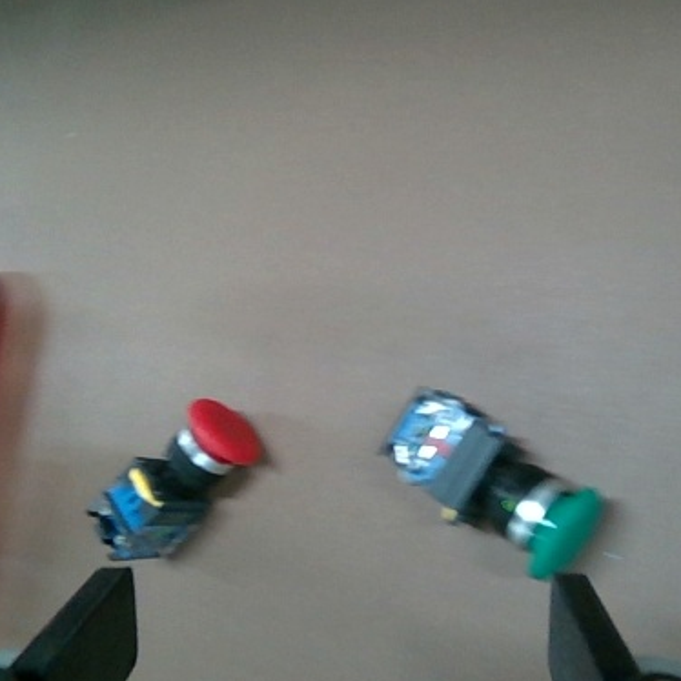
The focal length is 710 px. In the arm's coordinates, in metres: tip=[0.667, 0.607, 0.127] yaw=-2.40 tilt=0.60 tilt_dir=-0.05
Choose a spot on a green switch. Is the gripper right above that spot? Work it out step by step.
Green switch: at (510, 501)
Spot straight below the gripper: (508, 567)
Offset right in the picture ~ 0.012 m
Offset up in the picture ~ 0.023 m
Picture right, in the arm's axes = (cos(yaw), sin(yaw)) = (cos(-2.40), sin(-2.40)) = (-0.737, -0.675)
Picture up, in the arm's axes = (-sin(yaw), cos(yaw)) = (0.675, -0.737)
Move = offset right * picture right + offset up * picture up = 0.012 * (-0.737, -0.675) + 0.023 * (0.675, -0.737) = (0.007, -0.025) m
New position = tip + move = (0.667, 0.607) + (0.007, -0.025) = (0.674, 0.582) m
Length of the move = sqrt(0.007**2 + (-0.025)**2) = 0.026 m
Lined up (within 0.02 m)? 0.026 >= 0.02, so no
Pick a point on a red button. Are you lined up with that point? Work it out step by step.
Red button: at (182, 465)
Spot straight below the gripper: (508, 567)
Offset right in the picture ~ -0.138 m
Offset up in the picture ~ 0.045 m
Picture right, in the arm's axes = (cos(yaw), sin(yaw)) = (cos(-2.40), sin(-2.40)) = (-0.737, -0.675)
Picture up, in the arm's axes = (-sin(yaw), cos(yaw)) = (0.675, -0.737)
Move = offset right * picture right + offset up * picture up = -0.138 * (-0.737, -0.675) + 0.045 * (0.675, -0.737) = (0.132, 0.060) m
New position = tip + move = (0.667, 0.607) + (0.132, 0.060) = (0.799, 0.667) m
Length of the move = sqrt(0.132**2 + 0.060**2) = 0.145 m
Lined up (within 0.02 m)? 0.145 >= 0.02, so no
